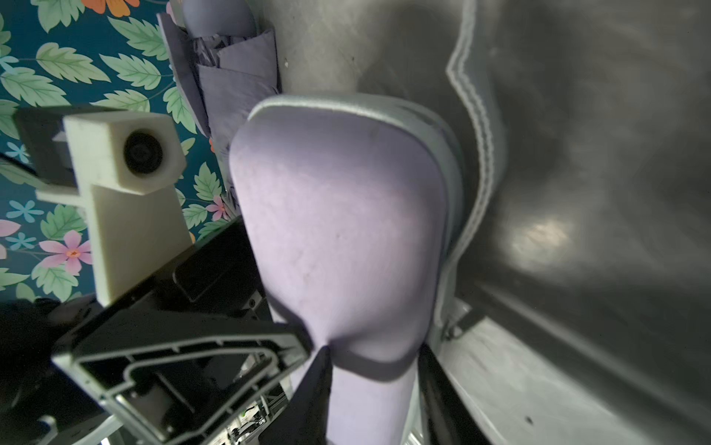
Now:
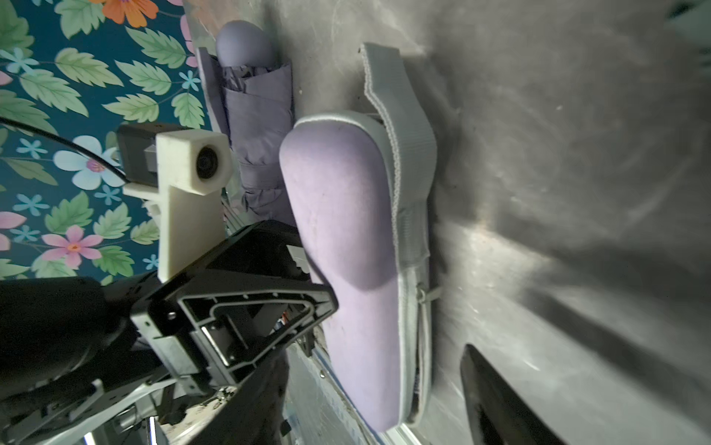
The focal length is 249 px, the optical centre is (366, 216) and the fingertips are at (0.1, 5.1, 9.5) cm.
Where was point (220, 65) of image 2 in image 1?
[189, 37]
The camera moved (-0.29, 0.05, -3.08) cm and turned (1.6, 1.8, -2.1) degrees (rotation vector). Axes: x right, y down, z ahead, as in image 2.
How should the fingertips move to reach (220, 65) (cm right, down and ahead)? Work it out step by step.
Match in image 1: (189, 37)
Lens distortion: small
Corrected for the turn = (189, 37) rotated by (-1.6, -1.8, 2.1) degrees = (187, 37)
Disparity in x = 187 - 220 = -33 px
Pixels from centre = 187 - 366 = -179 px
Depth = (focal length * move right - pixels from centre * move ahead) / disparity = (249 * (-0.29) - (-179) * (-3.08)) / (-33) = (-72.21 - 551.32) / (-33) = -623.53 / (-33) = 18.9 cm
Right of the camera ≈ -11.2 cm
Down from the camera ≈ -10.7 cm
Offset = (right, down, depth) - fingertips = (-11.2, -10.7, 18.9) - (0.1, 5.1, 9.5) = (-11.3, -15.8, 9.4) cm
If I closed now, would that point be between the fingertips? no
